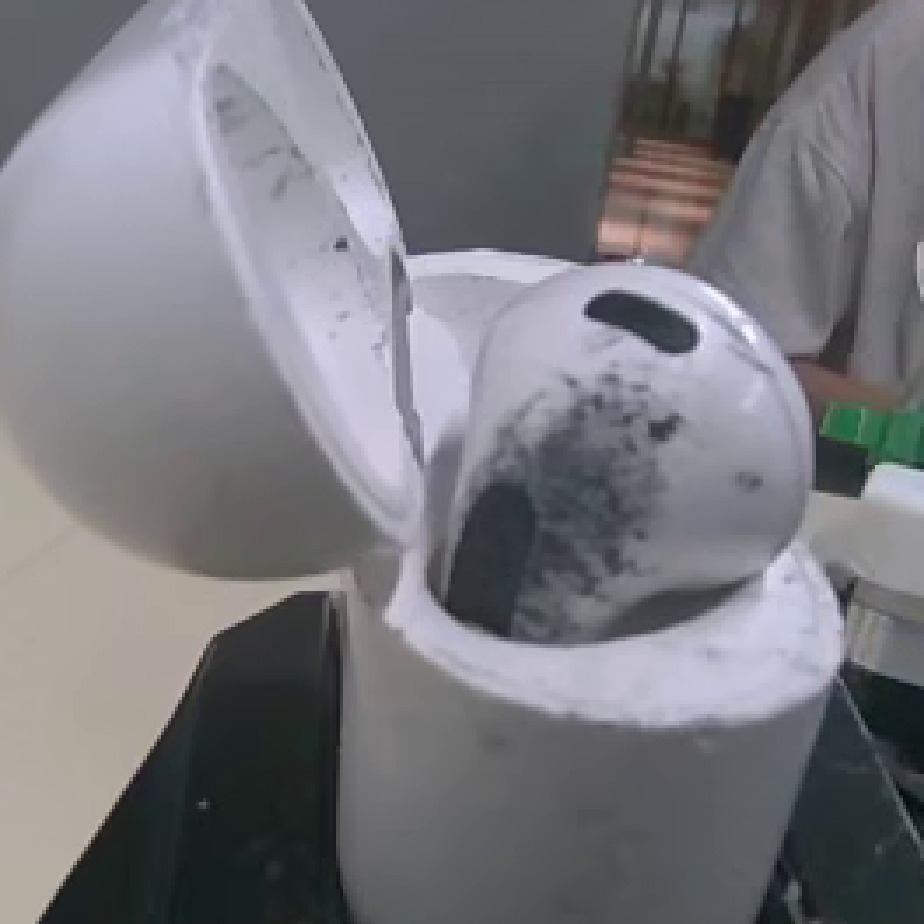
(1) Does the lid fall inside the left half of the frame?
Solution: Yes
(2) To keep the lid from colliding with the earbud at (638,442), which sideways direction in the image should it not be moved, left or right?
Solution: Right
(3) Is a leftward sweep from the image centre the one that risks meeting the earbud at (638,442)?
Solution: No
